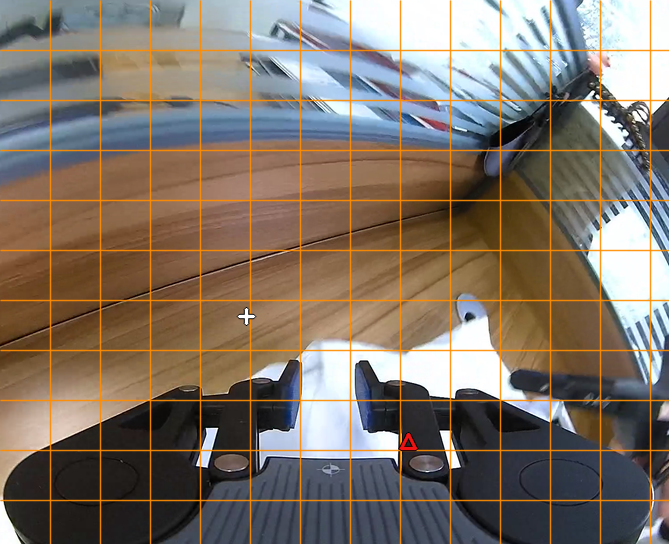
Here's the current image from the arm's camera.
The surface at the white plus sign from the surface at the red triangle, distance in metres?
0.193 m
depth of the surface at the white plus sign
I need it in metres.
0.242 m
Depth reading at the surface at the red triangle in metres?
0.067 m
